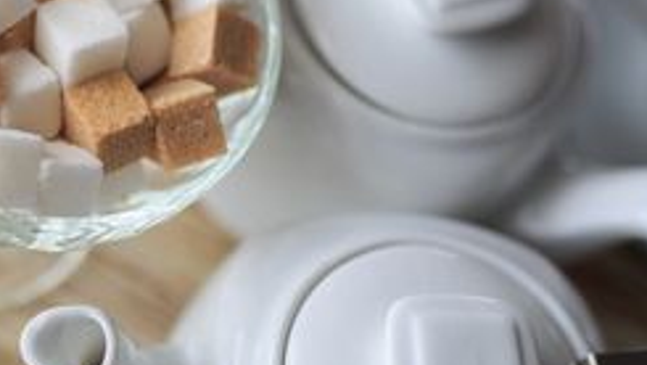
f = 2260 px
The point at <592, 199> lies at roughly 55.4cm from the camera.
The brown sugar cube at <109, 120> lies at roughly 50.0cm from the camera.
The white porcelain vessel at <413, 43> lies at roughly 52.6cm from the camera.
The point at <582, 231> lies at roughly 55.4cm from the camera.
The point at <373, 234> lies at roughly 51.9cm from the camera.
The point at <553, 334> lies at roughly 50.6cm from the camera.
